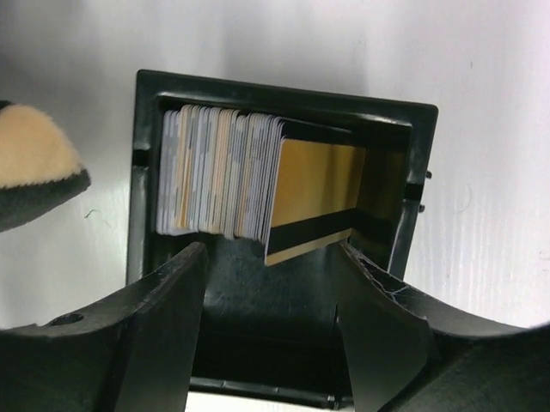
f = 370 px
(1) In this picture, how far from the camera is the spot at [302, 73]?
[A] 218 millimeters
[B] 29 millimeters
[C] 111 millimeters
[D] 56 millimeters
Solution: [A] 218 millimeters
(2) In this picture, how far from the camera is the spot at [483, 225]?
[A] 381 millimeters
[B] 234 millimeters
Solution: [B] 234 millimeters
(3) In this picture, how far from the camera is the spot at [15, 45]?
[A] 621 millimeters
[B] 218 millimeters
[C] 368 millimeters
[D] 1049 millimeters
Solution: [B] 218 millimeters
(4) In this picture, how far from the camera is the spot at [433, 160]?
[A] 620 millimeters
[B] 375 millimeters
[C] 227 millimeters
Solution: [C] 227 millimeters
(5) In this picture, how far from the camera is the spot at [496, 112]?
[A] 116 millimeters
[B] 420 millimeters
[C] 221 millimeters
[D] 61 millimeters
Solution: [C] 221 millimeters
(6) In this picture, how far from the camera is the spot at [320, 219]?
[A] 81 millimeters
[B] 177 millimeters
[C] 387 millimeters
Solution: [B] 177 millimeters
